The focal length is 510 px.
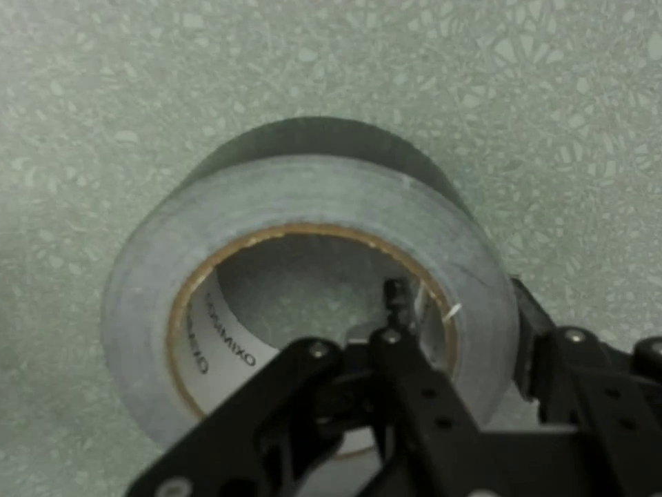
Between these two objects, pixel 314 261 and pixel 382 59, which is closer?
pixel 382 59

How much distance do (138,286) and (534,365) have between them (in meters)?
0.10

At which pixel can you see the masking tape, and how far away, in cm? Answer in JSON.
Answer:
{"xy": [149, 289], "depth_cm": 12.7}

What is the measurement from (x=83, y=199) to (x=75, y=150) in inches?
0.67

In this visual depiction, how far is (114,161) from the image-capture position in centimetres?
17.0

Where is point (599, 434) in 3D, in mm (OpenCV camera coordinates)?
(45, 31, 83)

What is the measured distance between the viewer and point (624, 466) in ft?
0.24

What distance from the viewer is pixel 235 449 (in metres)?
0.09

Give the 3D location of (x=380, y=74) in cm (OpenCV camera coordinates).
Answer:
(1.5, -5.3, 15.5)

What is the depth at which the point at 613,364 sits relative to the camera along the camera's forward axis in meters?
0.12

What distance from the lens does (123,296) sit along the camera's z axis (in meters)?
0.13

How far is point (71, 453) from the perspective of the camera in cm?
22.8

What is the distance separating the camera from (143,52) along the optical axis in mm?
155

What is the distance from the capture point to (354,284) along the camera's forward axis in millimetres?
186

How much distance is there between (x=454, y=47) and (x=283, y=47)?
51 millimetres

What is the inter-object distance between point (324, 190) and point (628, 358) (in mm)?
84

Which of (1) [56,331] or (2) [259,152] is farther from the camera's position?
(1) [56,331]
